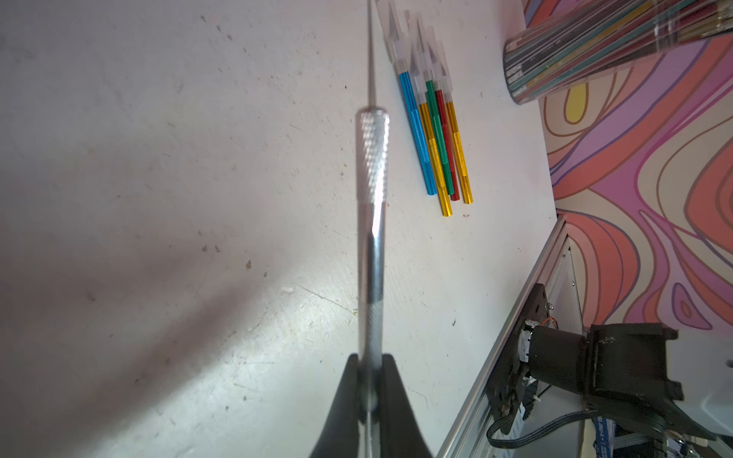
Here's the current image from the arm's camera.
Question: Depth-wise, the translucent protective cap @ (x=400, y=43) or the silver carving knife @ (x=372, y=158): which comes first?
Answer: silver carving knife

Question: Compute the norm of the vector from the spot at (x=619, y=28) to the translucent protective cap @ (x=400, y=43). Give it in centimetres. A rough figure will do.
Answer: 24

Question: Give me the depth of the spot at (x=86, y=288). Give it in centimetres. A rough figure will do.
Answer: 9

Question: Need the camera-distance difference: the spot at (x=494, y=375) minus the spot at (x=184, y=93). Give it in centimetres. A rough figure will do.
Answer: 17

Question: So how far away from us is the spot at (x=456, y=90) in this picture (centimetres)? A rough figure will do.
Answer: 26

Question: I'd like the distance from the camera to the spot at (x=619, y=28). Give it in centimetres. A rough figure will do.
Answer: 26

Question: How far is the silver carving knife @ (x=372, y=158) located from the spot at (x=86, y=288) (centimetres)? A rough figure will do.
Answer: 11

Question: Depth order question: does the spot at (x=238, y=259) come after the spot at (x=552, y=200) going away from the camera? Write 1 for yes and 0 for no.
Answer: 0

